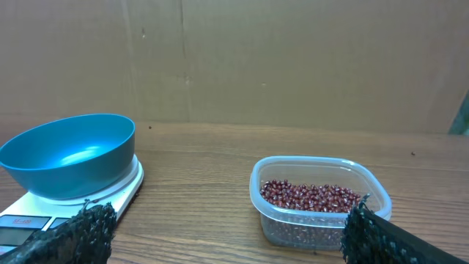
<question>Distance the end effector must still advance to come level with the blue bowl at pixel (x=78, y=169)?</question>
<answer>16.8 centimeters.</answer>
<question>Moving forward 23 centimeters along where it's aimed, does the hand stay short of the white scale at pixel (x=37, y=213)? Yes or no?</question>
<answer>No.</answer>
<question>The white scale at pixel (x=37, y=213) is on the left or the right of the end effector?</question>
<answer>Left.</answer>
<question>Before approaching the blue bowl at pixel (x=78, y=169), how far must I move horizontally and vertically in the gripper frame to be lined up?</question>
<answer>Left: 18.7 centimeters; down: 9.1 centimeters.</answer>
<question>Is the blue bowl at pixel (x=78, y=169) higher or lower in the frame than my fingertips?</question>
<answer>Higher.</answer>
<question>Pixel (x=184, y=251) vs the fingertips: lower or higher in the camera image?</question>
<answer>Lower.</answer>
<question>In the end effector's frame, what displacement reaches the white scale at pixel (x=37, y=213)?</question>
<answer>Left: 26.0 centimeters; down: 15.8 centimeters; forward: 16.5 centimeters.</answer>
